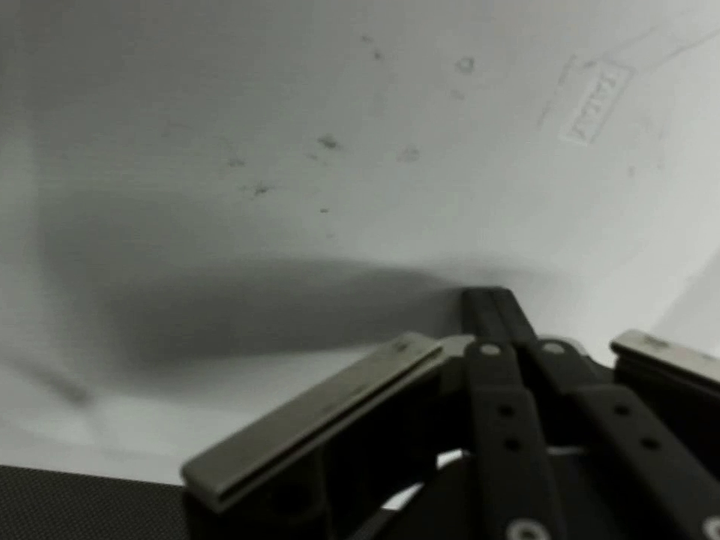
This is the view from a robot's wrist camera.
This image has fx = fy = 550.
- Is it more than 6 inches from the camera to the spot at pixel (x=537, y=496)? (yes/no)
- no
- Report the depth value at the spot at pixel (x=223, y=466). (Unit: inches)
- about 3.6 inches
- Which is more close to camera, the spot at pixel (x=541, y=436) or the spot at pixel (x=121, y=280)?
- the spot at pixel (x=541, y=436)
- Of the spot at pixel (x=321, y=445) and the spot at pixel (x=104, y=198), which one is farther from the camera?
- the spot at pixel (x=104, y=198)
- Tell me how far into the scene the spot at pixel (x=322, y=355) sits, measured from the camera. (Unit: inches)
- about 7.4 inches
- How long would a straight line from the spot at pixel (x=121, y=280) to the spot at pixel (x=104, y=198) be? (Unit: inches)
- about 1.0 inches
